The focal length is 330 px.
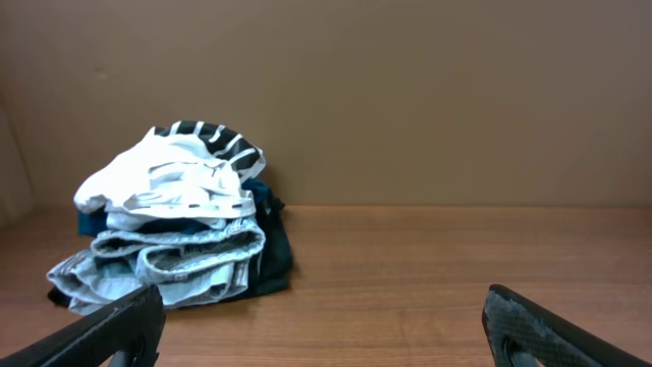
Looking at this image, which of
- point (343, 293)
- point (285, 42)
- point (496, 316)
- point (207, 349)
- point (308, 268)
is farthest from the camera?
point (285, 42)

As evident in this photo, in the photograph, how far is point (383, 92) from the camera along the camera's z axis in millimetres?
562

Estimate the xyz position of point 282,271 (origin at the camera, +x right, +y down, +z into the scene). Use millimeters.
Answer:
(-56, 112, 423)

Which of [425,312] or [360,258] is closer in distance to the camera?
[425,312]

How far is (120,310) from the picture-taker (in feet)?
0.251

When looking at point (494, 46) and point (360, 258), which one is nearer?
point (360, 258)

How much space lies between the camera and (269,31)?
520mm

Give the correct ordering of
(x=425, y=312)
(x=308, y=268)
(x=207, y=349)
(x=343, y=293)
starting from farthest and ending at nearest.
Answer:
(x=308, y=268), (x=343, y=293), (x=425, y=312), (x=207, y=349)

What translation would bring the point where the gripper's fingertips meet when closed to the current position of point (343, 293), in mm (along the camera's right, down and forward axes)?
(22, 102, 316)

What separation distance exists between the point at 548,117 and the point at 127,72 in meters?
0.731

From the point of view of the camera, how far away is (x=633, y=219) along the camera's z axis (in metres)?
0.606

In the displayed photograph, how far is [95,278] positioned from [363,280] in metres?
0.307

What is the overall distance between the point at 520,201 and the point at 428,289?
0.353 meters

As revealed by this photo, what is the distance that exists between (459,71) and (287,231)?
1.284 ft

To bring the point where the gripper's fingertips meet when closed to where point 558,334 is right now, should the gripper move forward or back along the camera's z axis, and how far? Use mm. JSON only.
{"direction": "back", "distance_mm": 29}

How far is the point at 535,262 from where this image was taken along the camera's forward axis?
47.8cm

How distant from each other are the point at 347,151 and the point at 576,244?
0.401m

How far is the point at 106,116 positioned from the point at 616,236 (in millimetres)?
900

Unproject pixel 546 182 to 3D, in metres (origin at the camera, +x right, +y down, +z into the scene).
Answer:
(0.425, -0.003, 0.633)

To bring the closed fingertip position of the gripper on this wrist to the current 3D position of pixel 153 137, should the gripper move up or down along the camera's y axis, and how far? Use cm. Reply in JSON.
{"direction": "up", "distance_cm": 10.0}

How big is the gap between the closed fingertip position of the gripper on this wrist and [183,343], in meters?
0.310

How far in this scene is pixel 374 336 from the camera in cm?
34.9

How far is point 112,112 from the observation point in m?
0.574

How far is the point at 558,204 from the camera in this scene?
2.142 ft

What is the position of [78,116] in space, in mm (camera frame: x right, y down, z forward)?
(-437, -119, 577)

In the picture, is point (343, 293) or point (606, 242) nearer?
point (343, 293)

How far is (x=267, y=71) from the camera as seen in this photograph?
54.6cm
